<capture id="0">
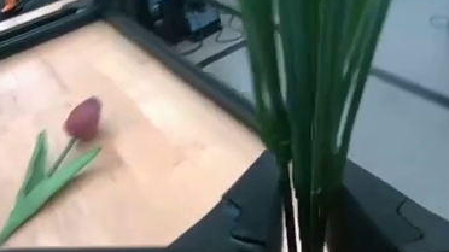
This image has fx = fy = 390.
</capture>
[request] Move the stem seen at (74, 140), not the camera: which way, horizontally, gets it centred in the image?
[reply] right
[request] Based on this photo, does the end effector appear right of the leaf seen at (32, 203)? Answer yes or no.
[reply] yes
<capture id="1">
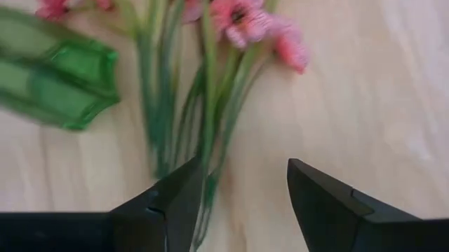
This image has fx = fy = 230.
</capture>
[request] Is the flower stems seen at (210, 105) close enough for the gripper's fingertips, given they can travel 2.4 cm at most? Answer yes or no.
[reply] no
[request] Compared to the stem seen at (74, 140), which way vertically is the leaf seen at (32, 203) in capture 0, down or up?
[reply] down
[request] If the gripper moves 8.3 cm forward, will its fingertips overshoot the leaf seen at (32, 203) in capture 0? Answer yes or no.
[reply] no
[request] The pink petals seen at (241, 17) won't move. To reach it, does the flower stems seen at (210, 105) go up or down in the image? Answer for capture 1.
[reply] up
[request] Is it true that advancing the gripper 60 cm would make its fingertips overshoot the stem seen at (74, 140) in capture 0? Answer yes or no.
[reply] yes
